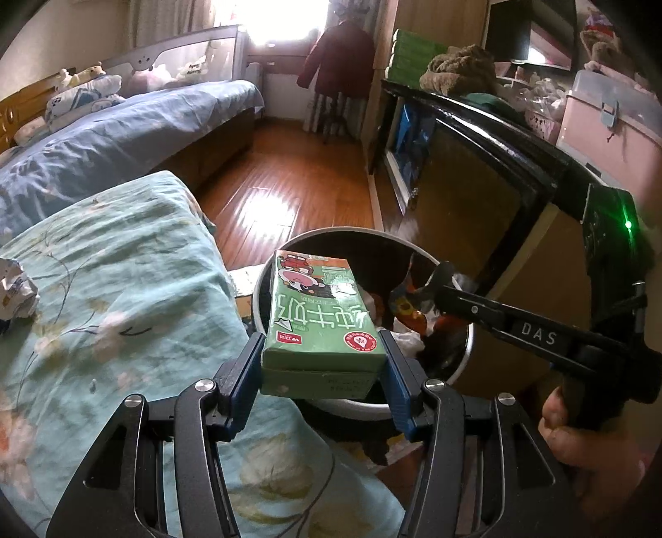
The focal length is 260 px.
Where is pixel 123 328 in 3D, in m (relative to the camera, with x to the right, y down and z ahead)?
(-0.138, 0.040, 0.138)

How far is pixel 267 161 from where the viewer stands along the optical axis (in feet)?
5.07

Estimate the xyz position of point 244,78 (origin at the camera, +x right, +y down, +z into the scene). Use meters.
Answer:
(-0.529, -1.377, 1.376)

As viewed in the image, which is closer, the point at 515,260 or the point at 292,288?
the point at 292,288

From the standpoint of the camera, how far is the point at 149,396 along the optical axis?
117 mm

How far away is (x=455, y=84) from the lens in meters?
0.59

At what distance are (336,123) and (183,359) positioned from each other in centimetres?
244.5

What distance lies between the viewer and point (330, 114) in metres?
2.02

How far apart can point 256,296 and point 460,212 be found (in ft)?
1.16

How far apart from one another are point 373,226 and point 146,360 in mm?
1122

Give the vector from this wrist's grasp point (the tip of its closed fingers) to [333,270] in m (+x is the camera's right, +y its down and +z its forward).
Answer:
(0.009, -0.036, 0.019)

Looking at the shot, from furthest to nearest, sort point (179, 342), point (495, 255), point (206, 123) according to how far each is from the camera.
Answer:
point (206, 123) > point (495, 255) > point (179, 342)

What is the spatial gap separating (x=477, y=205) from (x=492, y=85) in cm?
68.9

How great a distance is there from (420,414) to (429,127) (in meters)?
0.77

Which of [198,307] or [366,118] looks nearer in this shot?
[198,307]

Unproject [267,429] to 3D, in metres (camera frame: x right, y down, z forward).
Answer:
(-0.028, 0.086, 0.119)

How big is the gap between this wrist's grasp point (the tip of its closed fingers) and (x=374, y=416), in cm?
7.8

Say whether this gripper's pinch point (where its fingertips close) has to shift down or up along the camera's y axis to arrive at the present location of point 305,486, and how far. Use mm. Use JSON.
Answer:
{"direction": "down", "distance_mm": 76}

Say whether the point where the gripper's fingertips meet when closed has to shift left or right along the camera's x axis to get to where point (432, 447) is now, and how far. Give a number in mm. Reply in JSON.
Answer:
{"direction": "right", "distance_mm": 29}

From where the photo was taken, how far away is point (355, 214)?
120.6 centimetres

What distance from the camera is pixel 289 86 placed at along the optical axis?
199.8cm

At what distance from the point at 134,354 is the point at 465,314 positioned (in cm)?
22.5

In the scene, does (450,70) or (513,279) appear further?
(450,70)

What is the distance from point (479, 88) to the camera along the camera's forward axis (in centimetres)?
56.0

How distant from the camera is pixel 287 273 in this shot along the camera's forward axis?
0.13 m

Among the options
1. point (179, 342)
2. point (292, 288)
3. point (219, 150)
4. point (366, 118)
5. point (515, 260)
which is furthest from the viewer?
point (366, 118)

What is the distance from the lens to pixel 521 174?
21.9 cm
